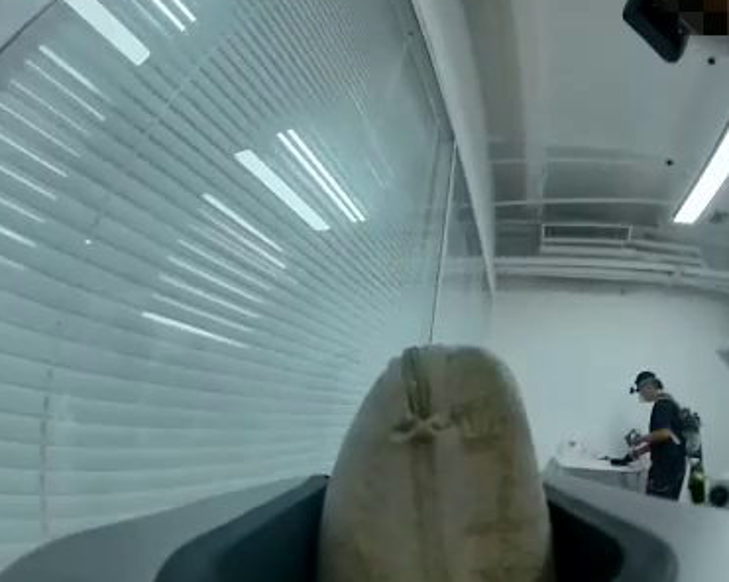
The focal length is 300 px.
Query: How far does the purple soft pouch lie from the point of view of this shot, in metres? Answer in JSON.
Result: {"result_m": null}
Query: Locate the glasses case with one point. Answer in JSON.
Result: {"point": null}
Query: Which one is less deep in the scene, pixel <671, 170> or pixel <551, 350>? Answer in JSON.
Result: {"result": "pixel <671, 170>"}
